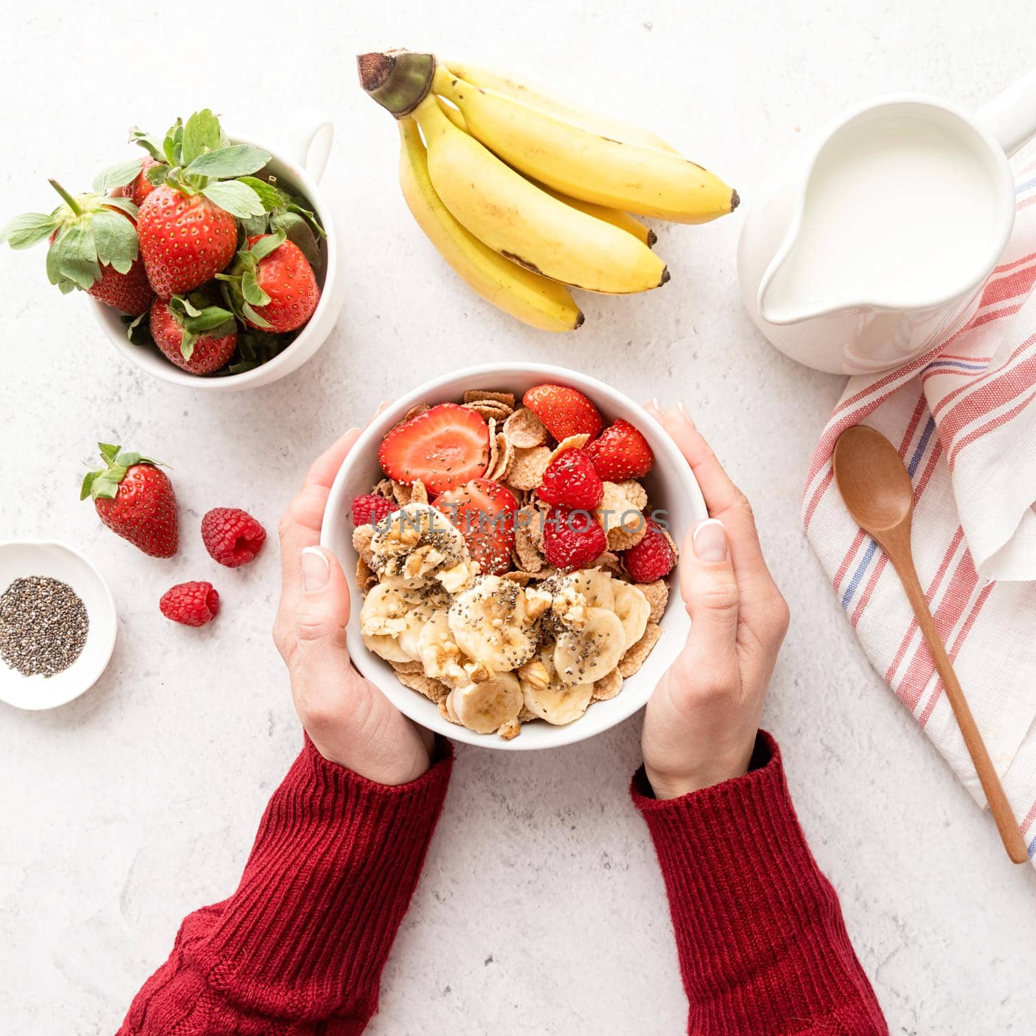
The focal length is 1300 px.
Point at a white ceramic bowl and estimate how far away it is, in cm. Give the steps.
Pixel: (659, 488)
Opposite edges: (472, 367), (572, 743)
Apparent span = √((572 - 472)² + (743 - 367)²) = 389 px
Real span ≈ 14.2 cm
Distance = focal length · real span / apparent span = 1300 · 14.2 / 389 = 47.5 cm
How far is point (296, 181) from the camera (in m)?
0.508
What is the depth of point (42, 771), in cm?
56.7
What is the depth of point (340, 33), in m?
0.554
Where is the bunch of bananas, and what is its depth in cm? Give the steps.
Pixel: (533, 184)
Opposite edges: (360, 79), (667, 272)
Apparent span = √((667 - 360)² + (272 - 79)²) = 363 px
Real span ≈ 14.2 cm
Distance = focal length · real span / apparent span = 1300 · 14.2 / 363 = 50.9 cm
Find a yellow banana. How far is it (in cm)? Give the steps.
Pixel: (588, 158)
Opposite edges: (432, 88), (726, 212)
Apparent span = √((726 - 432)² + (212 - 88)²) = 319 px
Real span ≈ 12.5 cm
Distance = focal length · real span / apparent span = 1300 · 12.5 / 319 = 50.9 cm
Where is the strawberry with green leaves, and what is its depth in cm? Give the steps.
Pixel: (195, 203)
Opposite edges: (168, 296), (217, 120)
Apparent span = √((217 - 168)² + (296 - 120)²) = 183 px
Real span ≈ 6.6 cm
Distance = focal length · real span / apparent span = 1300 · 6.6 / 183 = 46.9 cm
